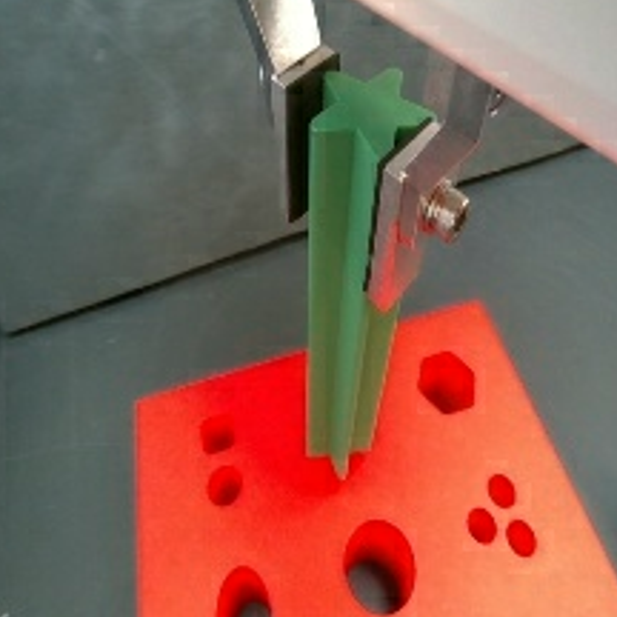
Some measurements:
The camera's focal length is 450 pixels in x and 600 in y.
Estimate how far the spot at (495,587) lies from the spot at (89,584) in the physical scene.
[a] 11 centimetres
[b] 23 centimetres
b
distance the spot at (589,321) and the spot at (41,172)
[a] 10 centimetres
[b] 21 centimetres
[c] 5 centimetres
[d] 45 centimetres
d
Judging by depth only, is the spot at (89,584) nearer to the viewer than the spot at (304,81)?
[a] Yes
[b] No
b
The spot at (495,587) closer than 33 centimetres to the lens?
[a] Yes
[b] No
a
